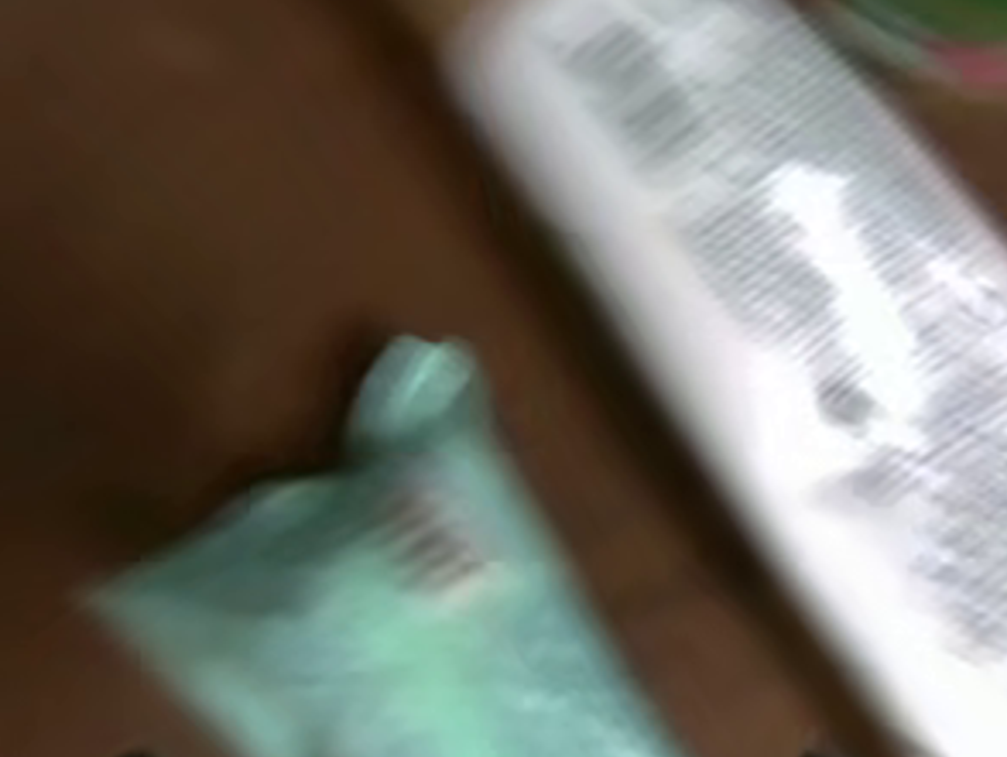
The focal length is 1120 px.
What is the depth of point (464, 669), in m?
0.209
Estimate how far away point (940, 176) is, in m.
0.192
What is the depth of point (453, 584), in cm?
21.1
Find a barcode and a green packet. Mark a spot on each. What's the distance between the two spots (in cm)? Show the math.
Barcode: pixel (618, 66), depth ≈ 18.0 cm
Green packet: pixel (368, 628), depth ≈ 21.3 cm
Offset across the image ≈ 10.7 cm
Depth offset = 21.3 - 18.0 = 3.3 cm
Total distance = √(offset across the image² + depth offset²) = √(10.7² + 3.3²) = 11.2 cm
